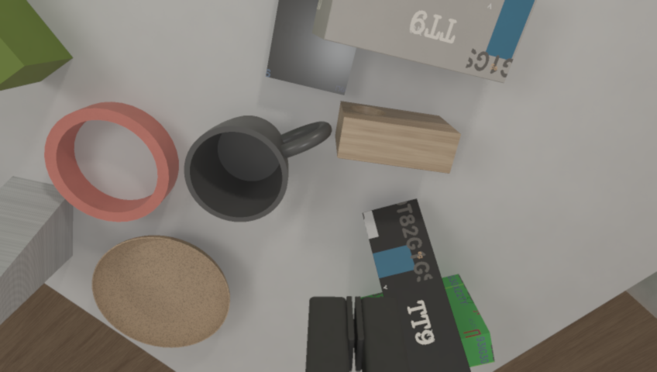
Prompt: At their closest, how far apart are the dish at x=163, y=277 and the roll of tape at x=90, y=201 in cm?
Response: around 1.6 cm

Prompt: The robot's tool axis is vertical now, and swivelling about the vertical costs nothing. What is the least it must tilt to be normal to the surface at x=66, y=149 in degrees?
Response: around 90°

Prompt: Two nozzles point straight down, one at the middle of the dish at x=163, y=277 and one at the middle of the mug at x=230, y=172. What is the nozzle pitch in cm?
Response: around 15.3 cm

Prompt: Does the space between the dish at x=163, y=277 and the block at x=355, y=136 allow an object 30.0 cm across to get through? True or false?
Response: false

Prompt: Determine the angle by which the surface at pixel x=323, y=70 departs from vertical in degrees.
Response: around 90°

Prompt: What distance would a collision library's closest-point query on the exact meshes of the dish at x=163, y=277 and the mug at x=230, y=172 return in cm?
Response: around 6.0 cm

